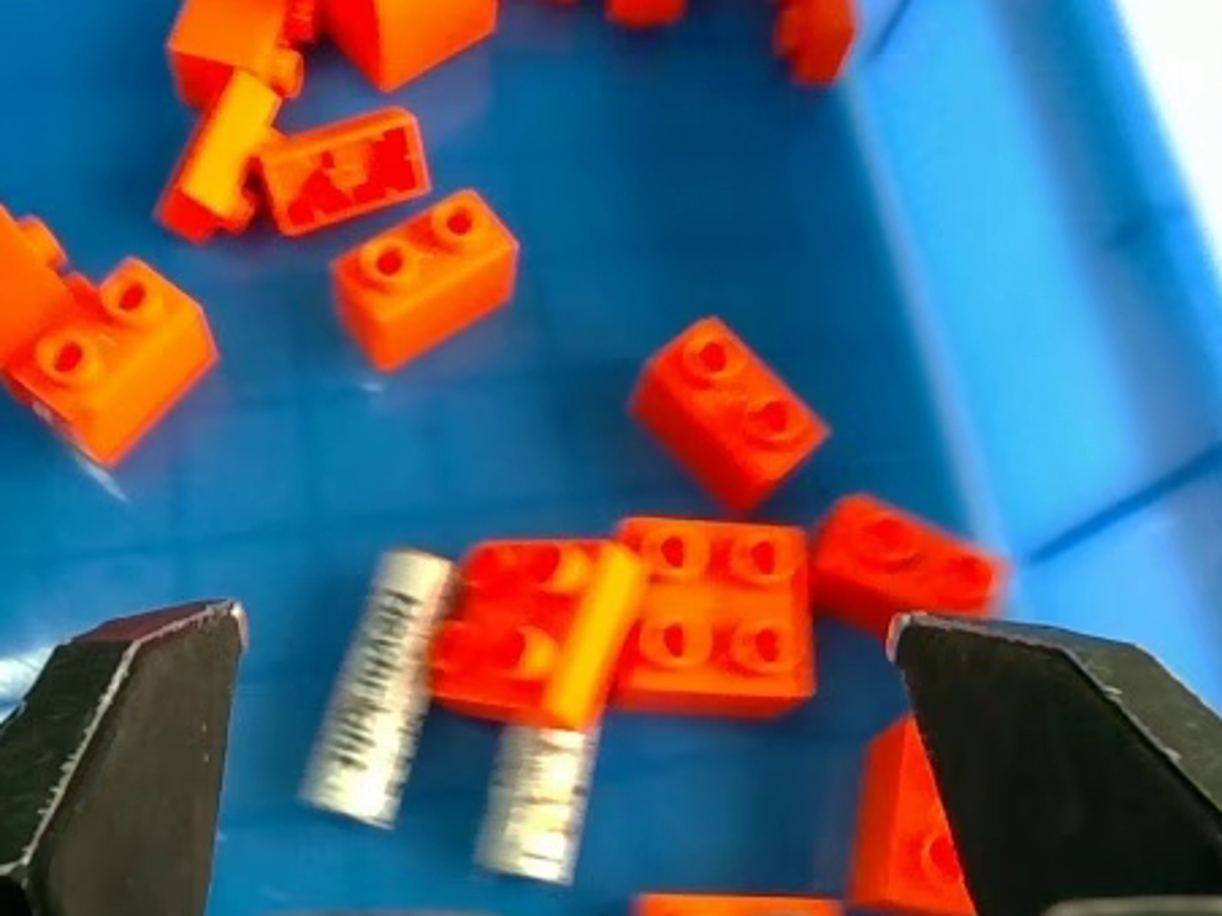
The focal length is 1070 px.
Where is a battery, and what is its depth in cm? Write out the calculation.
Position in the image: (367, 738)
Edge pixels: (345, 814), (425, 554)
Size in pixels = sqrt((425 - 345)^2 + (814 - 554)^2) = 272 px
True size: about 4.4 cm
Depth = focal length * true size / size in pixels = 1070 * 4.4 / 272 = 17.3 cm
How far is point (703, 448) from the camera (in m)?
0.198
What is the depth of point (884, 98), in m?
0.220
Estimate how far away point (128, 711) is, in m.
0.073
